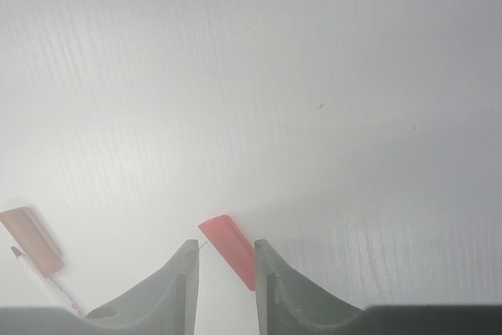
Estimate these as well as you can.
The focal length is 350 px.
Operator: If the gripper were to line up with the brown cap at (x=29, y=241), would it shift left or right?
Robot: Left.
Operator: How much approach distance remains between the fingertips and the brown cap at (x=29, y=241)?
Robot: About 18mm.
